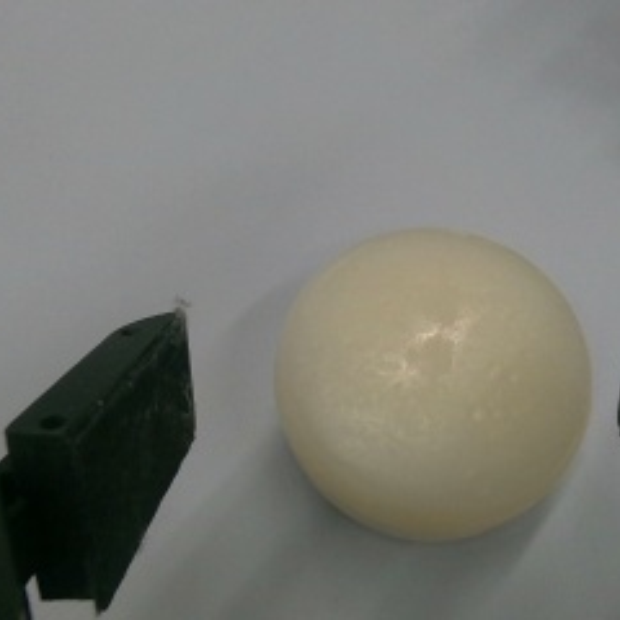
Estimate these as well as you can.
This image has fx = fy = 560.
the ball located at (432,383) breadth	2.6 in
